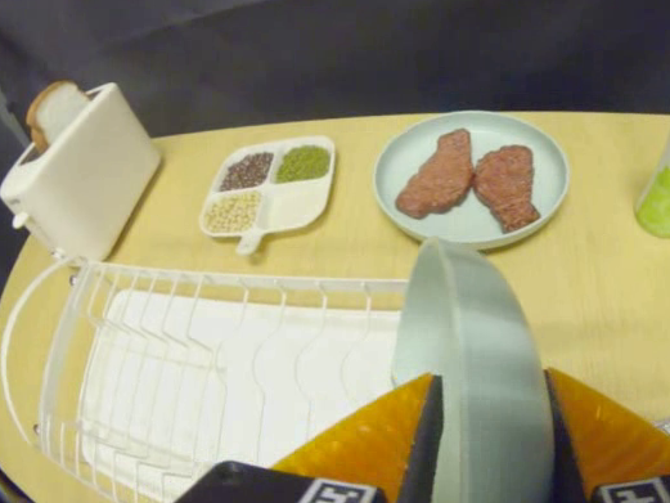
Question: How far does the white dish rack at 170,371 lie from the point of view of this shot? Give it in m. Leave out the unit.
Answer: 0.368

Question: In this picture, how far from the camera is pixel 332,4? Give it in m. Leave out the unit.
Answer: 0.511

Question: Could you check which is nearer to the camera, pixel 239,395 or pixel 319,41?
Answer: pixel 239,395

